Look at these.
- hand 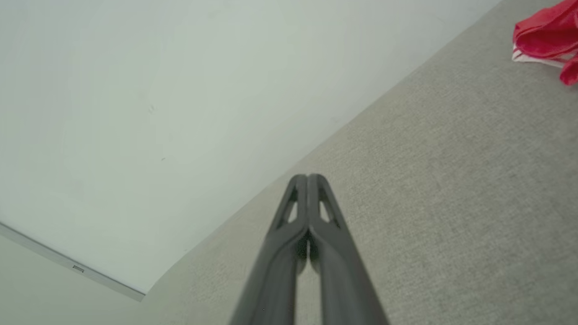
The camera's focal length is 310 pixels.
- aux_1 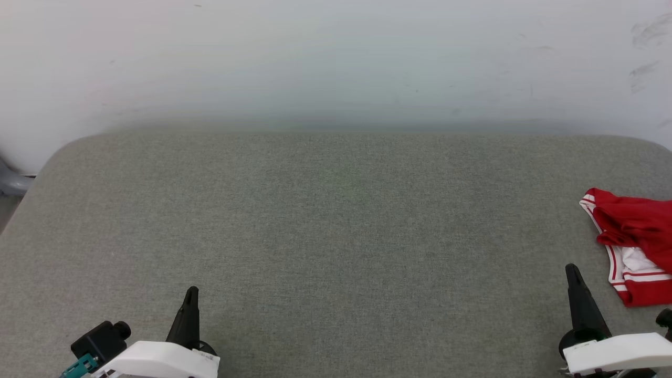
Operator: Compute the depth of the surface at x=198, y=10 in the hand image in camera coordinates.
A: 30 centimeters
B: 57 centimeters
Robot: B
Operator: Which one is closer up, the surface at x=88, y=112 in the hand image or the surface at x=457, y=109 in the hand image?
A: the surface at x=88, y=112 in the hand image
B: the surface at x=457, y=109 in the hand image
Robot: B
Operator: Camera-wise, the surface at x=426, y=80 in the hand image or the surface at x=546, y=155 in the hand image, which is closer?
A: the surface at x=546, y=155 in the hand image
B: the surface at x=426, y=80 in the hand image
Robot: A
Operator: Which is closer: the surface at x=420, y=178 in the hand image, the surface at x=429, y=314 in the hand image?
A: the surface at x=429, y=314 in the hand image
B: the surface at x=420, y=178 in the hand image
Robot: A
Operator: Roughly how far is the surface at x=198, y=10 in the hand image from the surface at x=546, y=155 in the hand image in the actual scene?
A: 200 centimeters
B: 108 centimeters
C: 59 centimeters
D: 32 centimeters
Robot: C
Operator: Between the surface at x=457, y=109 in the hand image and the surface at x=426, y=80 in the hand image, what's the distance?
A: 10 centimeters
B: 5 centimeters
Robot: A
